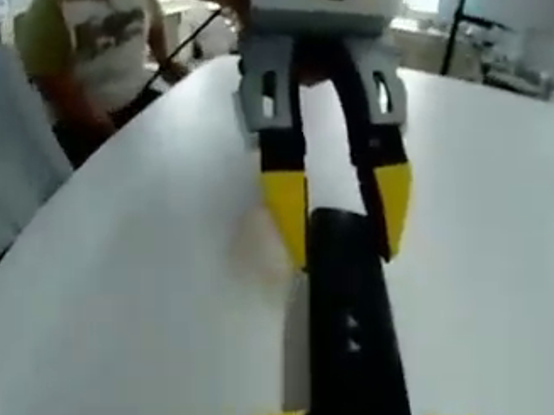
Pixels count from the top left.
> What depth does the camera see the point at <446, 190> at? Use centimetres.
28.2 cm
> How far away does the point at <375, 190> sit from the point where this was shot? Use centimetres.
17.9 cm
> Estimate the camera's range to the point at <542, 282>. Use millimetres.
191 mm
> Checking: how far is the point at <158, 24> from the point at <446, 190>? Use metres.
1.154 m
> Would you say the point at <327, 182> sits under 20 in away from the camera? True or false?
true
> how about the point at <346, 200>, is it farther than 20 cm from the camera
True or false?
true
